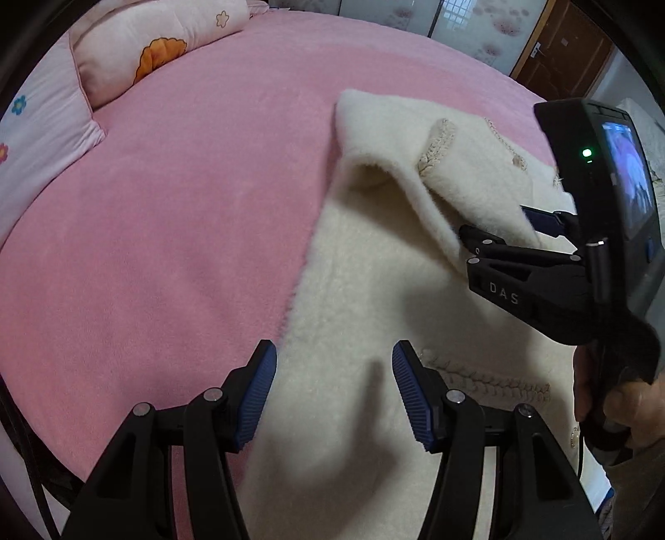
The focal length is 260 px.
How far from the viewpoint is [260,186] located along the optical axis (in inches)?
7.22

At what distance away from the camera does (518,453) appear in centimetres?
4.6

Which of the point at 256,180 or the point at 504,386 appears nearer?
the point at 504,386

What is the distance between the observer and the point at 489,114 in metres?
0.362

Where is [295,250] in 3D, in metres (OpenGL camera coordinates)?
(-0.023, 0.020, -0.163)

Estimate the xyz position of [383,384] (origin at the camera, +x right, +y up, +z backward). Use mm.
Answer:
(29, -57, -132)

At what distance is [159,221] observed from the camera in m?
0.159

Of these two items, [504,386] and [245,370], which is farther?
[504,386]

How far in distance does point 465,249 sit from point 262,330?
146mm

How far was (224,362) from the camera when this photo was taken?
126mm

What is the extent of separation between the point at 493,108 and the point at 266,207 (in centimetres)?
58.4

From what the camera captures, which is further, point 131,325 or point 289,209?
point 289,209

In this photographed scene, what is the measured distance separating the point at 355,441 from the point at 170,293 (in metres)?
0.140

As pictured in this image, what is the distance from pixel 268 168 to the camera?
194 mm

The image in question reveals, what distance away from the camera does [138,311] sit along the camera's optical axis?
0.426ft

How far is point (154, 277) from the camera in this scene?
14.1 cm

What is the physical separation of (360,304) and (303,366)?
0.048 m

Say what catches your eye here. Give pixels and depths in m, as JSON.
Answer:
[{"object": "cream coat", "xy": [374, 332], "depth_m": 0.143}, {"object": "pink bed", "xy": [145, 249], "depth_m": 0.148}]
